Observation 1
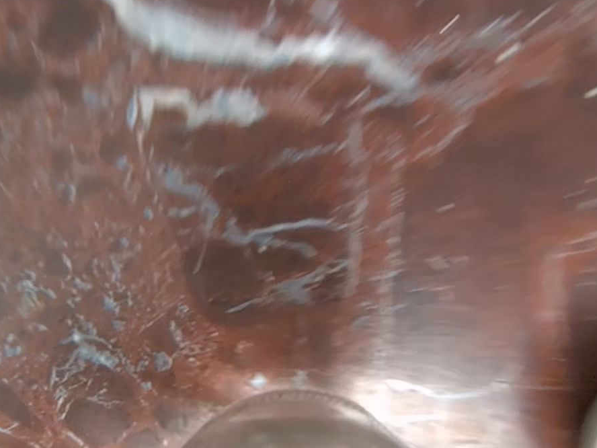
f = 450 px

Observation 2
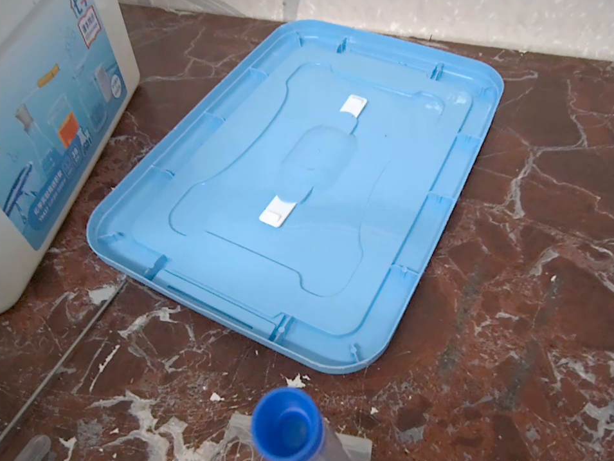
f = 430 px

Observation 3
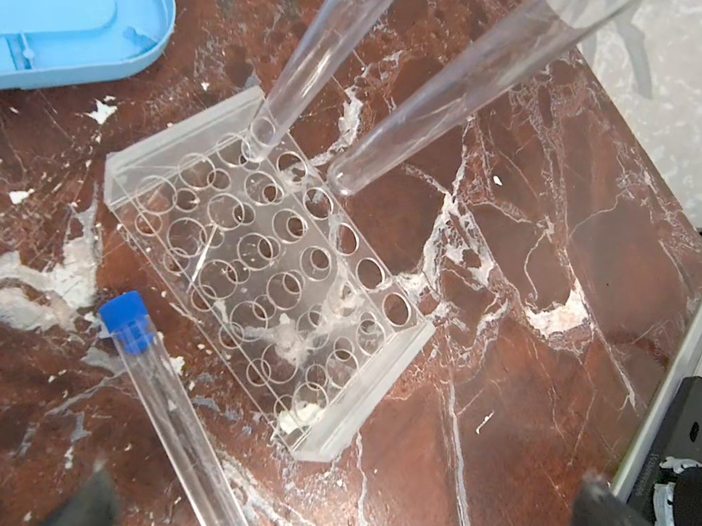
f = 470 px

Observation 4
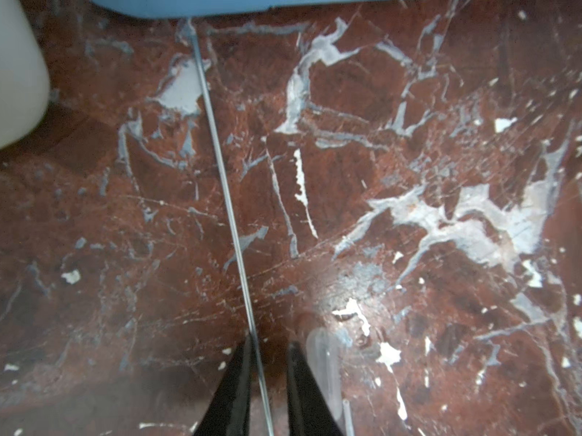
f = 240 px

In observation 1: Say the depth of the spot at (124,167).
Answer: I'd say 13.0 centimeters.
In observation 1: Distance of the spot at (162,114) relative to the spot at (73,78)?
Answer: My estimate is 2.5 centimeters.
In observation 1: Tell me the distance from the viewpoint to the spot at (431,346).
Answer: About 14.2 centimeters from the camera.
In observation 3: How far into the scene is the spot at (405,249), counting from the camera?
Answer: Estimated at 26.7 centimeters.
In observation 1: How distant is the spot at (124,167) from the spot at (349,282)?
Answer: Looks like 7.3 centimeters.
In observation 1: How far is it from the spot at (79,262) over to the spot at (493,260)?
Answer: The distance is about 12.5 centimeters.
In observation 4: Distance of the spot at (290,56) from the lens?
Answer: Maybe 8.8 centimeters.
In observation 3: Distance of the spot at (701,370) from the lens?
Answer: About 37.2 centimeters from the camera.
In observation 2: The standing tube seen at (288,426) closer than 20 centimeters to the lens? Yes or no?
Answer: yes
